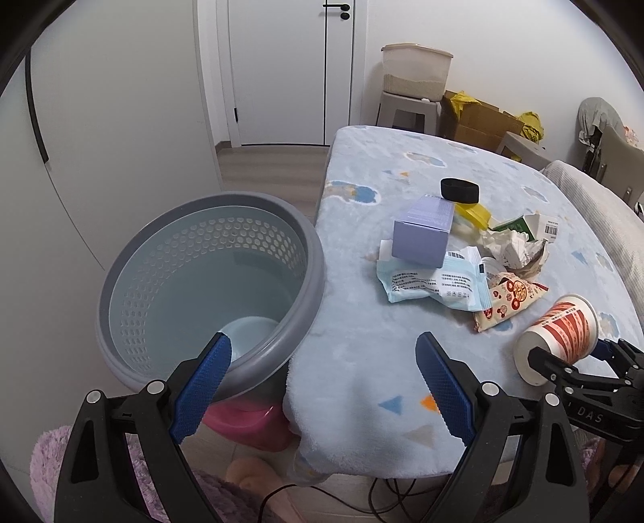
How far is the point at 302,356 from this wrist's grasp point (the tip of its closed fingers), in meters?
0.060

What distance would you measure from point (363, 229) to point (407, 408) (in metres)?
0.193

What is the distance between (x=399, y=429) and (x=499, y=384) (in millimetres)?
99

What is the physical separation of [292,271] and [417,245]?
0.181m

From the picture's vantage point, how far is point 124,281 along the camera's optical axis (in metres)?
0.239

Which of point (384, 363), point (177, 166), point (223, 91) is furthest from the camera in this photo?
point (223, 91)

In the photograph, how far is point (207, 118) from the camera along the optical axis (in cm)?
58.7

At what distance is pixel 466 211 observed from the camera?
0.248 metres

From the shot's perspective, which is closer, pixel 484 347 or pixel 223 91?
pixel 484 347

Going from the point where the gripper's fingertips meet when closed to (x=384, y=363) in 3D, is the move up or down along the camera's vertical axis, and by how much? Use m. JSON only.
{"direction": "down", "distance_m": 0.033}

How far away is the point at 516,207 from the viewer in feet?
1.117

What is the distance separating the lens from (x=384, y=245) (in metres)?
0.245

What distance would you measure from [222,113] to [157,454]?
6.280ft

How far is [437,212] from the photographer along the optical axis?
20.3cm

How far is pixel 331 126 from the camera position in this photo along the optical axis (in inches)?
54.79

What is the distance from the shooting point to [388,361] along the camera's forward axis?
17.8 centimetres

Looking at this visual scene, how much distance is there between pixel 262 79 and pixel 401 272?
1.629m

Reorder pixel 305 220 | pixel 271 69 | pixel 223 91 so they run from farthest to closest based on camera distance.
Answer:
1. pixel 223 91
2. pixel 271 69
3. pixel 305 220

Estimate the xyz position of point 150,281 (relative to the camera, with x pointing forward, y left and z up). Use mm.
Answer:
(287, 243, -8)

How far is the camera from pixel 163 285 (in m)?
0.311

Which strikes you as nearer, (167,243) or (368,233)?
(368,233)

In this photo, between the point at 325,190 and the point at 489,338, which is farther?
the point at 325,190

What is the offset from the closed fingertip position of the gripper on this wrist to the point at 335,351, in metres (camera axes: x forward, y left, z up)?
(0.054, -0.010, -0.024)

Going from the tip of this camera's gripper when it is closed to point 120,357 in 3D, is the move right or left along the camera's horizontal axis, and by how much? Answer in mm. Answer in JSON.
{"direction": "left", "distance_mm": 186}

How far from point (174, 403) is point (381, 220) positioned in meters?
0.278

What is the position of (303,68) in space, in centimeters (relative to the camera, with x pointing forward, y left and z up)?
(110.0, 11.8, 124.0)

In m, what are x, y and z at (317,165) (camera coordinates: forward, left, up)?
(1.354, 0.032, 0.640)
